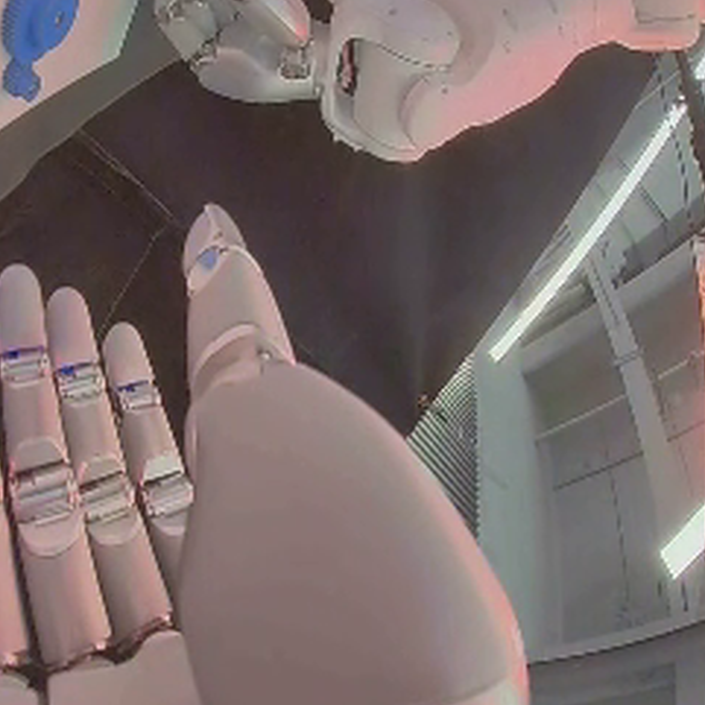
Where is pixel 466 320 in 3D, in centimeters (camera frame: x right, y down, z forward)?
(37.8, -8.6, 130.6)

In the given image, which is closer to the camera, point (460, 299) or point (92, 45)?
point (92, 45)

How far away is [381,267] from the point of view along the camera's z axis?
3.754ft

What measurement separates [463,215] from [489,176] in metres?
0.118

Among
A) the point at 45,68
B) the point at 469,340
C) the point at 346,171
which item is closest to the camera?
the point at 45,68

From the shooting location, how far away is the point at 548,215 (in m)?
1.196

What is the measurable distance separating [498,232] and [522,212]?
0.094m

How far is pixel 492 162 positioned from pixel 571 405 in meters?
2.362

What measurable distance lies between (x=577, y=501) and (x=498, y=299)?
203.7 centimetres

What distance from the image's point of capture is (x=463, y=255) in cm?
119.3

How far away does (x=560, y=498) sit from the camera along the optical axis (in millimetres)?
2777

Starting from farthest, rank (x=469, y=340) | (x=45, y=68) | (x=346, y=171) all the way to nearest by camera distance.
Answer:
(x=469, y=340), (x=346, y=171), (x=45, y=68)

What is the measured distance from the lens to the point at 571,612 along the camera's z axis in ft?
7.182

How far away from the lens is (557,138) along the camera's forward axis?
3.554 ft

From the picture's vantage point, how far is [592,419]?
2696 mm

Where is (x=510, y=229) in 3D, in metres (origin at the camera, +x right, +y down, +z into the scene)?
(0.496, -0.302, 1.190)

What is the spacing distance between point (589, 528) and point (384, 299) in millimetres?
2272

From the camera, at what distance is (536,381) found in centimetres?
328.7

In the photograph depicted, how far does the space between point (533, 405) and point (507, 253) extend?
2202mm

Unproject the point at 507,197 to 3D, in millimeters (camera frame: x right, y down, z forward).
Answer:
(473, -367, 1138)

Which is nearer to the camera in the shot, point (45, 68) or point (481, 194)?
point (45, 68)

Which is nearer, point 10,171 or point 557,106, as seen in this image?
point 10,171

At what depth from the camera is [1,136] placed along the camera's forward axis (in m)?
0.195
